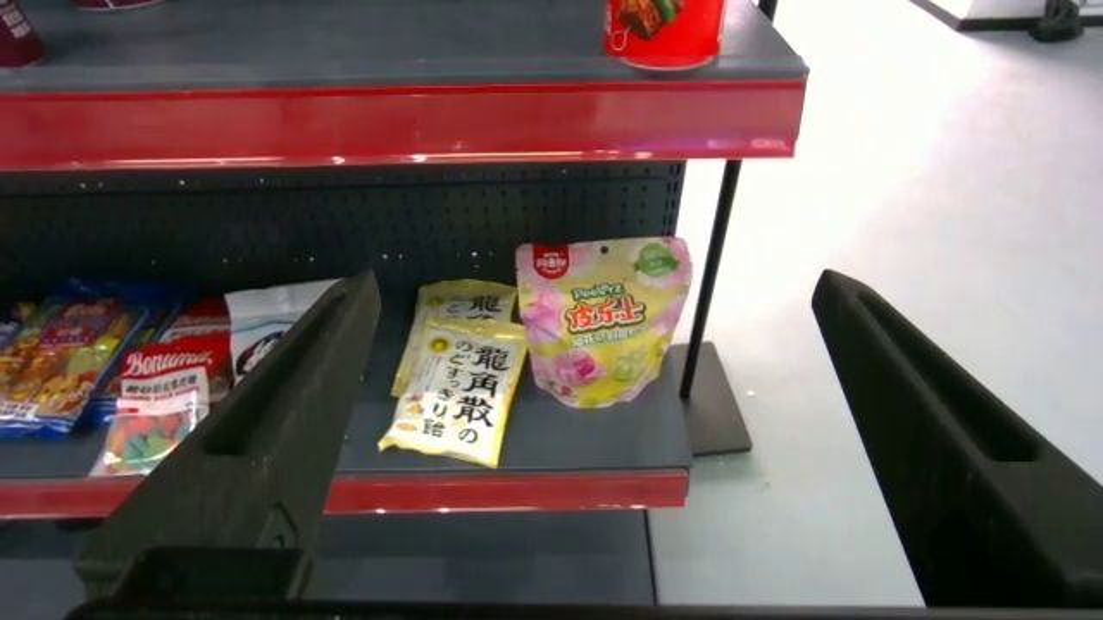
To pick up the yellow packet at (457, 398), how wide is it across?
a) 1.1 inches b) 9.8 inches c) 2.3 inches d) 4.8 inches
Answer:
d
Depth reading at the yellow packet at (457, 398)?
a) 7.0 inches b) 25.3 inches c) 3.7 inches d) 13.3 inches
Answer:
b
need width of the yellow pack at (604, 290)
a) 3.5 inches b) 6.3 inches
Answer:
b
